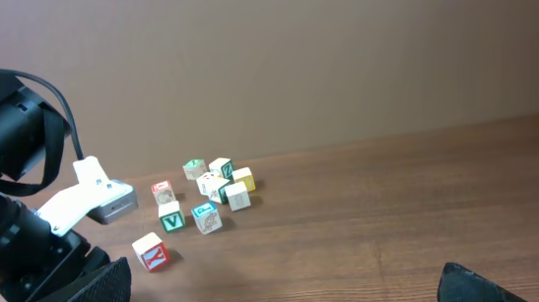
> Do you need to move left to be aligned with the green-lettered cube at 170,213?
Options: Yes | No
Yes
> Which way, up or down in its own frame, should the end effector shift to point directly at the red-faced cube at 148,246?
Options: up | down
down
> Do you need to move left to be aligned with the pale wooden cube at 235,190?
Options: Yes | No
Yes
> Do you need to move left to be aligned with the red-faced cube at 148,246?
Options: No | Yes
Yes
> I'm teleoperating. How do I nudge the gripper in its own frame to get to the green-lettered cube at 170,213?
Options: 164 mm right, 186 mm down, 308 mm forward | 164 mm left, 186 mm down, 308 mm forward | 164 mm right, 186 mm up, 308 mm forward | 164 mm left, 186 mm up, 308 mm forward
164 mm left, 186 mm down, 308 mm forward
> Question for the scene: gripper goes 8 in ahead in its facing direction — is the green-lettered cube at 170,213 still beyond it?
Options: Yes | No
Yes
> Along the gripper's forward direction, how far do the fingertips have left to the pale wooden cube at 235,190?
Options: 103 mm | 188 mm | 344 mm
344 mm
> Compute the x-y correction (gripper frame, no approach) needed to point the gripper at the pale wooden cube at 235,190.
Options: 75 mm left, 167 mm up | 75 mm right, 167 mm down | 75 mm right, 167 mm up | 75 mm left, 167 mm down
75 mm left, 167 mm down
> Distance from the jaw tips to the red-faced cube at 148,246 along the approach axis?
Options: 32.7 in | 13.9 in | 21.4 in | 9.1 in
9.1 in
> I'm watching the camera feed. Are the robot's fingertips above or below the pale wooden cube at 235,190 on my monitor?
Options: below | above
below
